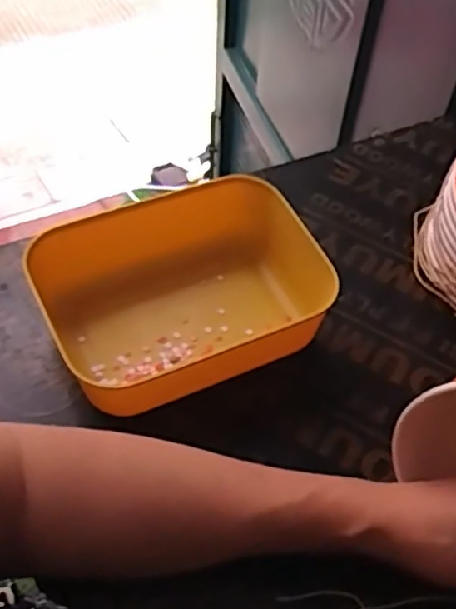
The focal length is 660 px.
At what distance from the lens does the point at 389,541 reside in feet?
1.102

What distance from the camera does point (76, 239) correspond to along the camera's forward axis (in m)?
0.475

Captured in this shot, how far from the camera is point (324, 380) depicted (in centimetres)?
47.2

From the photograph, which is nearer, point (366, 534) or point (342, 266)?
point (366, 534)

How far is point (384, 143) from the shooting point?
64.0 centimetres

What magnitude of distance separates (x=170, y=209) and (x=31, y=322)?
0.130 metres

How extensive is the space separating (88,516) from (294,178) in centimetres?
37.4

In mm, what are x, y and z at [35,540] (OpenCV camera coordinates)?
(-99, 122, 328)

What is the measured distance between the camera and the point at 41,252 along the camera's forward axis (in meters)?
0.463

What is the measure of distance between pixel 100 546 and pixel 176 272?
23.3cm

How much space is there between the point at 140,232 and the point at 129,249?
0.57 inches

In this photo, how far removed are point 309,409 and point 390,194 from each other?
0.233m

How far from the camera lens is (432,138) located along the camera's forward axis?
2.133 feet

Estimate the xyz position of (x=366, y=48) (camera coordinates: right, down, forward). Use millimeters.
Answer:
(178, -314, 889)

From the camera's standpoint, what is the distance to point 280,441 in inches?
17.26

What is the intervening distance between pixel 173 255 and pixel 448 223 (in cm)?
21.4

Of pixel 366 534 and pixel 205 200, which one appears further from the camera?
pixel 205 200

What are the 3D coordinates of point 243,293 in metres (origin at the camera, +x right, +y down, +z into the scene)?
(0.013, -0.005, 0.512)

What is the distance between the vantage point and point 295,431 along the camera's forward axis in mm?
444

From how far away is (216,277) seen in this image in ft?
1.704
